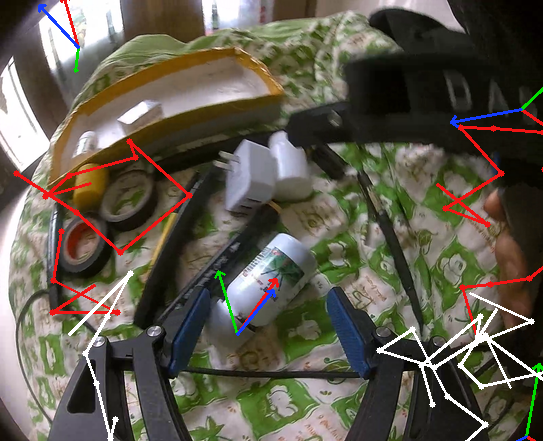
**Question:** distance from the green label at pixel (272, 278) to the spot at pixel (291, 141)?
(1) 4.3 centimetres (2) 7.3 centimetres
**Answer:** 2

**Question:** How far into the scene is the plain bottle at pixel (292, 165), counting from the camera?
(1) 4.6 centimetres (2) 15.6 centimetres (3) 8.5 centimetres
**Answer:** 2

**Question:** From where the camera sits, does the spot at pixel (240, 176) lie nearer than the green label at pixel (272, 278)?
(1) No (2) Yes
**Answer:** 1

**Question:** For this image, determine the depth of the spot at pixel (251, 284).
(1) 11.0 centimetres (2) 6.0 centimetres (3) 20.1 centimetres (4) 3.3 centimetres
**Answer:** 1

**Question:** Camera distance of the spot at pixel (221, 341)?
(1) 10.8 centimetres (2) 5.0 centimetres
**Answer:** 1

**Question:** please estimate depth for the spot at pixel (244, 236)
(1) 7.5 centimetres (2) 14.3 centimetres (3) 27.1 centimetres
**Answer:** 2

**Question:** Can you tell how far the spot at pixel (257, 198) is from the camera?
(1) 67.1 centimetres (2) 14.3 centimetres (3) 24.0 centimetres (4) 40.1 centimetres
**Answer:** 2

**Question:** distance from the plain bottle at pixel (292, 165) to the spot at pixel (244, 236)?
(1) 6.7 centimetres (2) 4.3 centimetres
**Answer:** 1

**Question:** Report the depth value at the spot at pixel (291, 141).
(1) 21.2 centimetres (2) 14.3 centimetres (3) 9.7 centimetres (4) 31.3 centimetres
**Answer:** 3

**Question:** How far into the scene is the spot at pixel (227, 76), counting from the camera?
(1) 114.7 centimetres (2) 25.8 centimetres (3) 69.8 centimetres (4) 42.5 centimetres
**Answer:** 2

